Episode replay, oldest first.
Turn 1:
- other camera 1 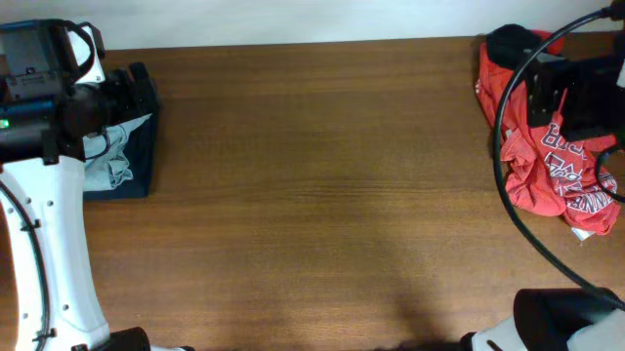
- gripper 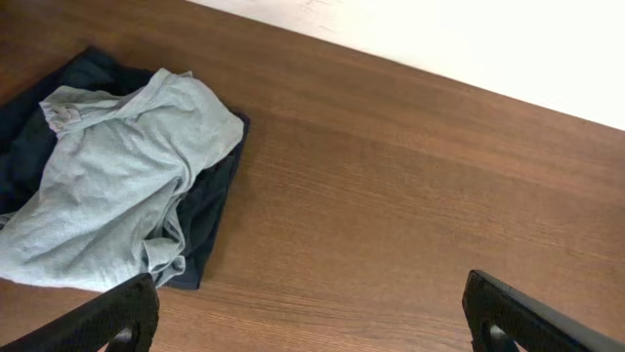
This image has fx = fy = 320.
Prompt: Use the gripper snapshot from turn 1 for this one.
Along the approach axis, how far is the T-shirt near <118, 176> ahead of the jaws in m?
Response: 0.219

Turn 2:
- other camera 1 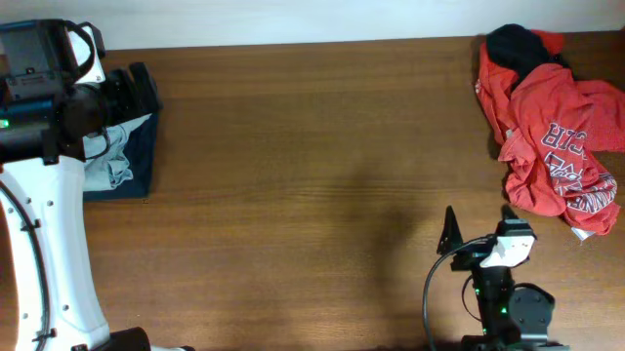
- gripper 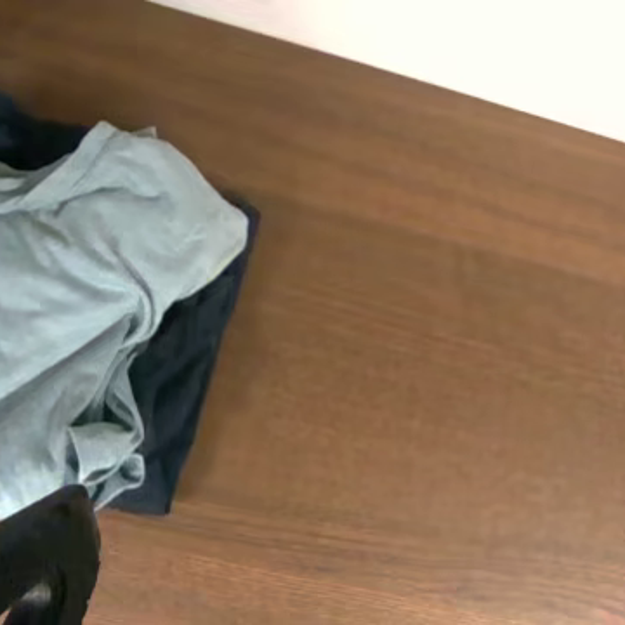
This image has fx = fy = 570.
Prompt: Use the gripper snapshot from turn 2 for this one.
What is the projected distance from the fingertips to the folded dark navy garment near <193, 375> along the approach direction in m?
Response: 0.260

